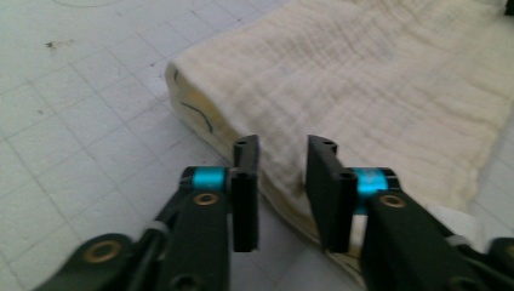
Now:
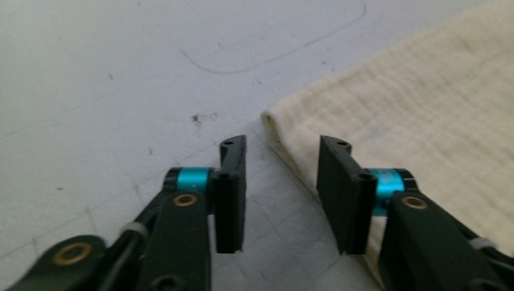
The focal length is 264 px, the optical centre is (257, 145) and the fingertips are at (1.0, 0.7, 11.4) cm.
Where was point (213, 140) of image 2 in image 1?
[69, 61]
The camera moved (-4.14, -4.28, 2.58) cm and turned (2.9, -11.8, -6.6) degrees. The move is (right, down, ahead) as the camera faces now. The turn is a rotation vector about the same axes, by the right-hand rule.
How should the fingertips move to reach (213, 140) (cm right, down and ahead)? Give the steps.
In image 1: (69, 61)
Lens distortion: small
Without the rotation = (69, 61) rotated by (-2.9, 11.8, 6.6) degrees = (152, 68)
Disparity in y = 68 − 140 = -72 px
Pixels from centre = 68 − 145 = -77 px
Depth = (focal length × move down − pixels from centre × move ahead) / disparity = (264 × (-4.28) − (-77) × 2.58) / (-72) = (-1129.92 − (-198.66)) / (-72) = -931.26 / (-72) = 12.9 cm
Right of the camera = (x − centre x) × depth / focal length = (213 − 257) × 12.9 / 264 = -2.1 cm
Down from the camera = (y − centre y) × depth / focal length = (140 − 145) × 12.9 / 264 = -0.2 cm
Offset = (right, down, depth) − fingertips = (-2.1, -0.2, 12.9) − (1.0, 0.7, 11.4) = (-3.1, -0.9, 1.5) cm
Would closing now pinch that exact spot? no
